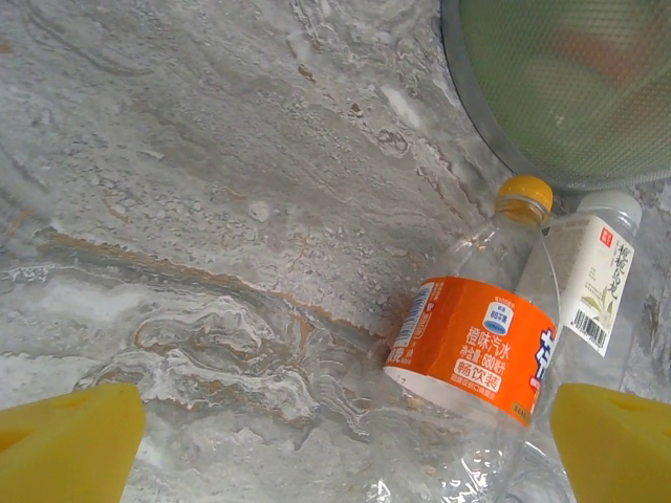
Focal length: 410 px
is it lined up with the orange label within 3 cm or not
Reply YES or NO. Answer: NO.
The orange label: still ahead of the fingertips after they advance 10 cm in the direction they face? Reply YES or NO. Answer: NO.
